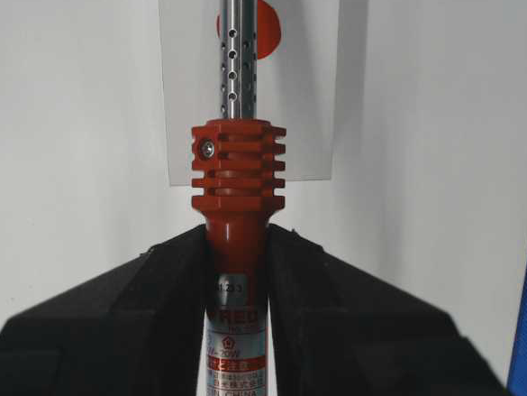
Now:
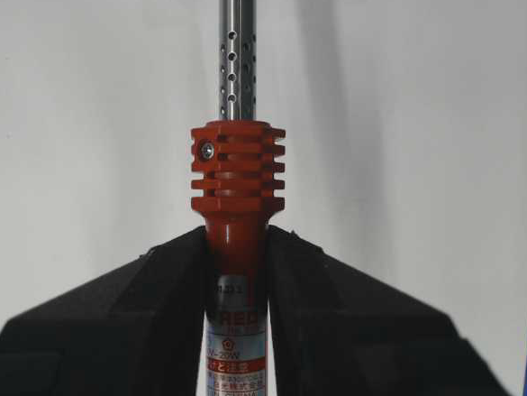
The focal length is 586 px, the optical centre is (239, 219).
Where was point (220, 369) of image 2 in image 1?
moved
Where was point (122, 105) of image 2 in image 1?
hidden
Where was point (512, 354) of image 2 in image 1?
out of view
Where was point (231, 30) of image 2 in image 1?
moved
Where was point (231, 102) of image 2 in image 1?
moved
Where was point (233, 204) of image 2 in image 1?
moved
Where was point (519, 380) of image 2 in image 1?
out of view
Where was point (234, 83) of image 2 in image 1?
moved
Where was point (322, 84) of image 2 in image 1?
hidden
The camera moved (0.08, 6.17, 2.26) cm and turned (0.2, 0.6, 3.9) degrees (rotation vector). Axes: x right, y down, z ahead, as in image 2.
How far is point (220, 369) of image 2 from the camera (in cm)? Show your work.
Match in image 1: it moved, so can't triangulate
Estimated depth: about 14.9 cm
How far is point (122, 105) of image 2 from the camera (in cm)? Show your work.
Match in image 1: hidden, so can't triangulate
Estimated depth: about 20.4 cm
